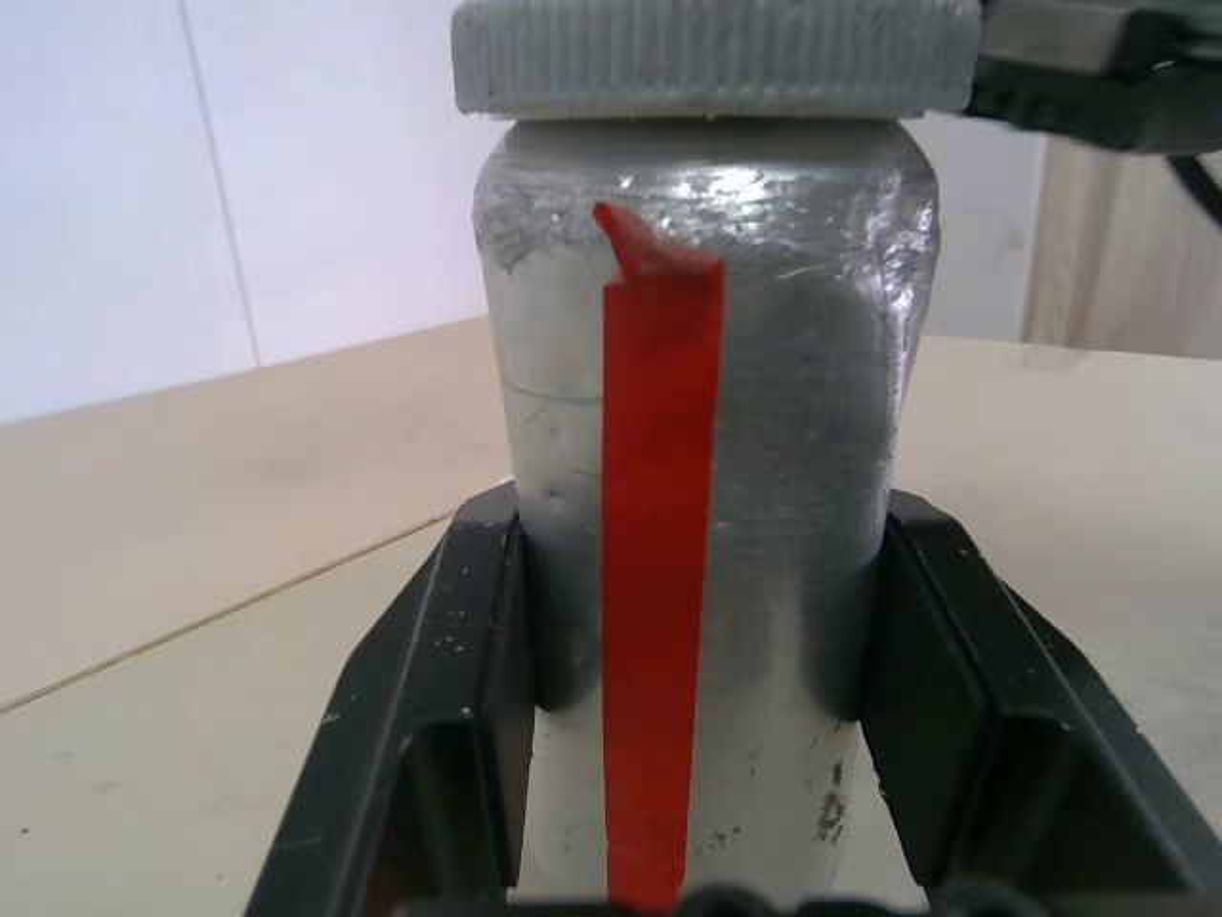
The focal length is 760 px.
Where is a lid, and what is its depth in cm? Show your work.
Pixel: (715, 54)
Edge pixels: (453, 61), (974, 61)
Apparent size = 974 − 453 = 521 px
Actual size ≈ 4.3 cm
Distance = focal length × actual size / apparent size = 760 × 4.3 / 521 = 6.3 cm
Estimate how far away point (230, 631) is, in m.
0.257
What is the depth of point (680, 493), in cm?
6.5
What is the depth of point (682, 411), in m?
0.063
